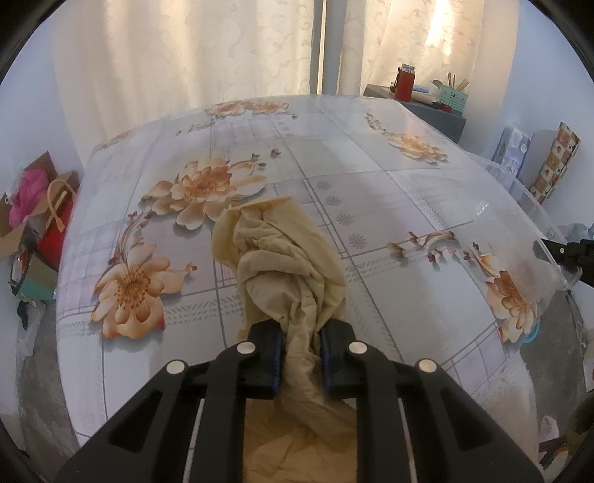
What is the true 3D distance from the spot at pixel (424,232) to the spot at pixel (251,261)? -> Around 6.3in
please estimate depth for the spot at pixel (262,59) -> Around 28.5in
Quick one: depth of the spot at pixel (133,125)? -> Around 31.1in
Depth difference? the spot at pixel (251,261) vs. the spot at pixel (262,382). -> Around 1.6in
how much further is the spot at pixel (424,232) than the spot at pixel (335,360) from the cam -> Around 4.4in
What's the camera depth reading for the spot at pixel (105,216)? -> Around 7.4in
what's the real distance the spot at pixel (262,59) to the spot at pixel (105,216) -> Around 37.6in
